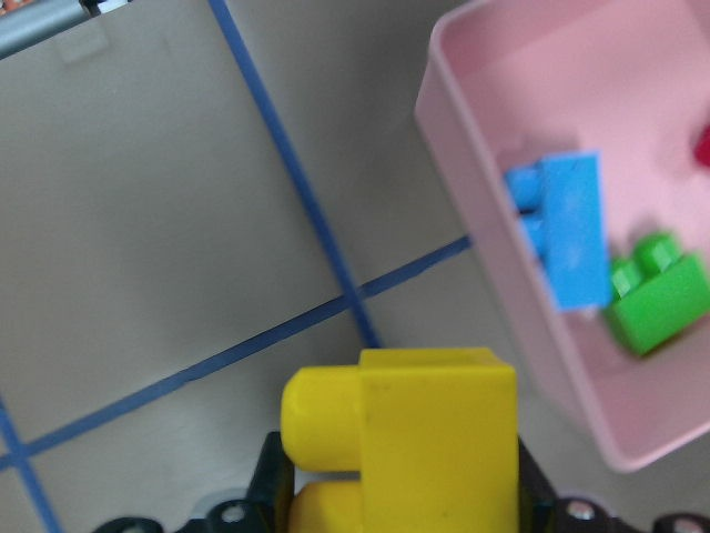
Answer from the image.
Operator: Is the spot at 401,131 less than 0.76 m out from the lens?
Robot: yep
Operator: Give me the range from the camera to the spot at 418,317.
Robot: 0.356 m
Operator: How much distance separates the camera from the spot at 100,342?
Robot: 0.339 m
